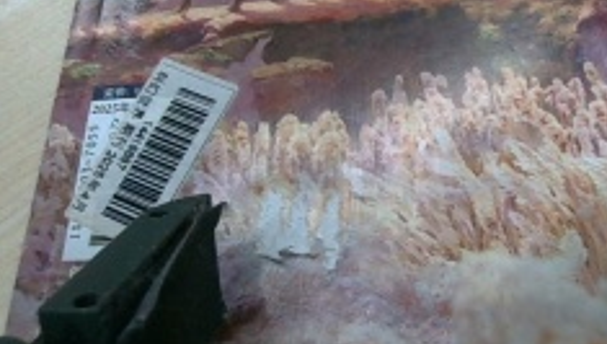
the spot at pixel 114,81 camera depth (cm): 14
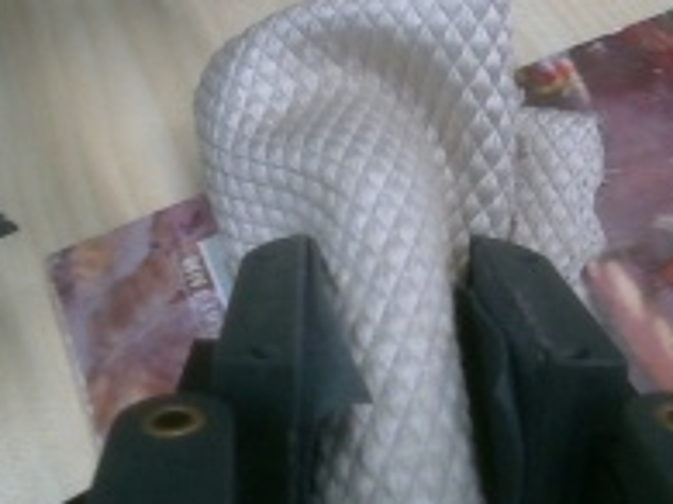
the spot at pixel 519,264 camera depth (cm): 8
